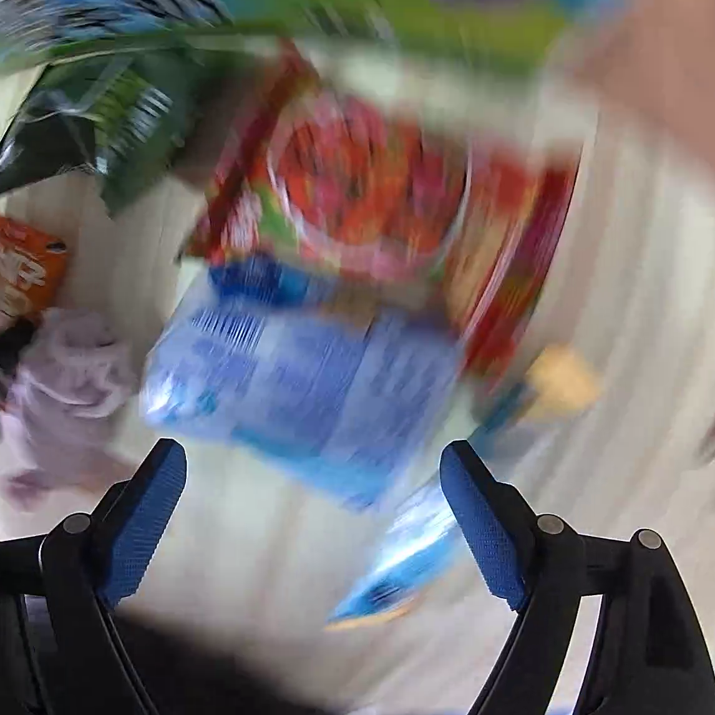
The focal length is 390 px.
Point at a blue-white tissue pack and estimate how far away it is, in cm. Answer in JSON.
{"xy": [330, 412], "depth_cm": 12.0}
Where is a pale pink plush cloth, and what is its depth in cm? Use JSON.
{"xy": [73, 380], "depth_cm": 15.3}
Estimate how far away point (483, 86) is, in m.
0.117
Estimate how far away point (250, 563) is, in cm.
19.5
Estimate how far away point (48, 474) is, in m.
0.179
